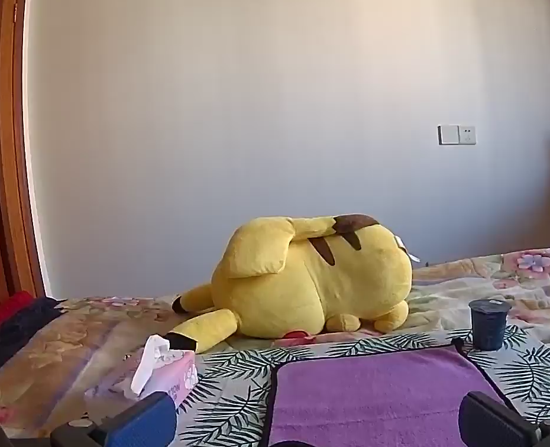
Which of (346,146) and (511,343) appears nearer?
(511,343)

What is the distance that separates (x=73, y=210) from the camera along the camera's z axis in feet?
5.950

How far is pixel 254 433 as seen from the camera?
43.2 centimetres

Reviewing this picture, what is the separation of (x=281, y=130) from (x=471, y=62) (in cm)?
87.3

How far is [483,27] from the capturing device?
5.444 feet

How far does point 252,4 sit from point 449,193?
114.6 cm

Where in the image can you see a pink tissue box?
(157,381)

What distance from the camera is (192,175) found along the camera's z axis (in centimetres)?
178.3

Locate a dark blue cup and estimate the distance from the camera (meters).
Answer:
(489, 323), 0.572 meters

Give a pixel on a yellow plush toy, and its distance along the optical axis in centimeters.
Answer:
(311, 281), 77.9 centimeters

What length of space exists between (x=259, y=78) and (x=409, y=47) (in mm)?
630

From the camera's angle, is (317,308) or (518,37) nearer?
(317,308)

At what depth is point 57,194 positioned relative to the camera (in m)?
1.807

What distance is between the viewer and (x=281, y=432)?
0.427 meters

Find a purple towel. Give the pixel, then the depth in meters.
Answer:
(376, 399), 0.477 meters

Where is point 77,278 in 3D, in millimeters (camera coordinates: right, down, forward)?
(-901, 221, 1854)

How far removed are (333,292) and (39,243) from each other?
5.144 ft

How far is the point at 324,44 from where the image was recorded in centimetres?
170.2

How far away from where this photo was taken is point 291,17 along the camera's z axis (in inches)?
66.53

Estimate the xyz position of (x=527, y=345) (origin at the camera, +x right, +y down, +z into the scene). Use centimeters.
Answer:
(38.3, 17.6, 57.3)

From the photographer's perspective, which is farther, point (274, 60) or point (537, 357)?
point (274, 60)
